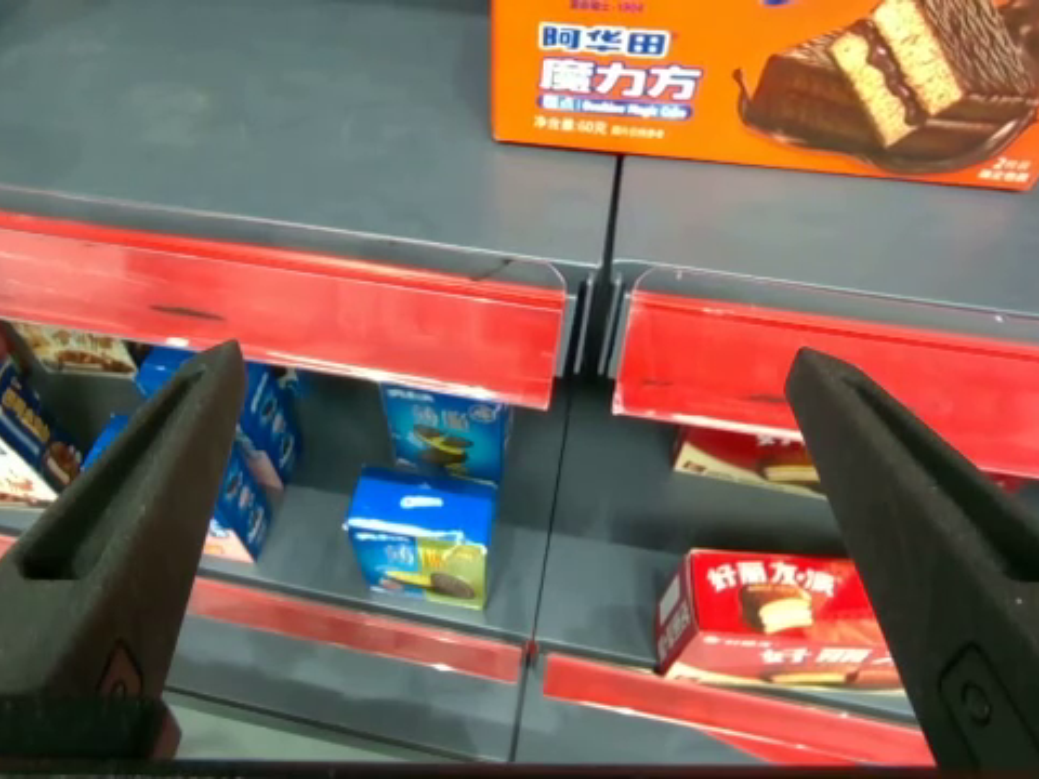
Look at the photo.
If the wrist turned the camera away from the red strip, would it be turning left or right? Right.
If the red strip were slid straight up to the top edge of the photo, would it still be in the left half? Yes.
